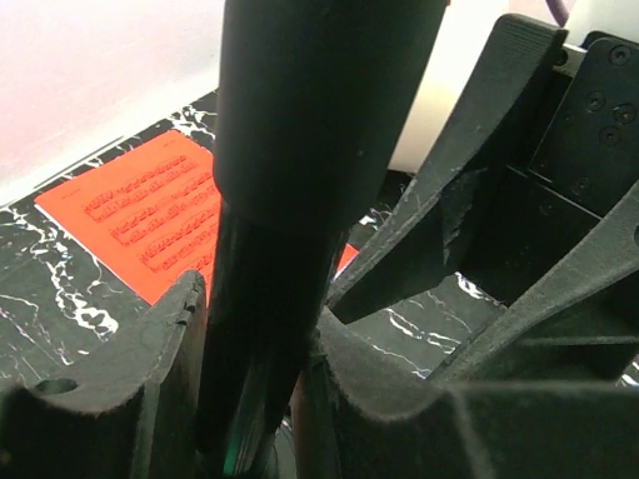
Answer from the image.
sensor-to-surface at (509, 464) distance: 3.2 centimetres
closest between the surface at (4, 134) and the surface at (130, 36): The surface at (4, 134)
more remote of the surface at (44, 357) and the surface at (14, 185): The surface at (14, 185)
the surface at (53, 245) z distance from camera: 52.4 centimetres
